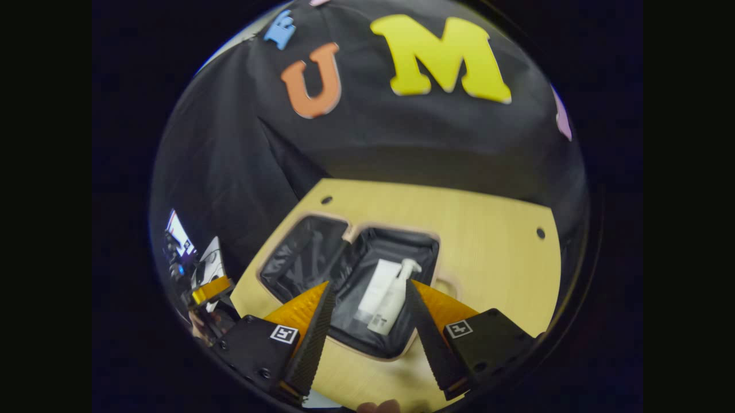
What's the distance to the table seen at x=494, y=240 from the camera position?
~42.3 cm

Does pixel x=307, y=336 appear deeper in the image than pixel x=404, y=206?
No

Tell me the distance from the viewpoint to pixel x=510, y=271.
~35.1 cm

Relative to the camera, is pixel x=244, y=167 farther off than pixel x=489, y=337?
Yes

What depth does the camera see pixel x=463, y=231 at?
~47.9 cm

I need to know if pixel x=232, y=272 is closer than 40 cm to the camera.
No

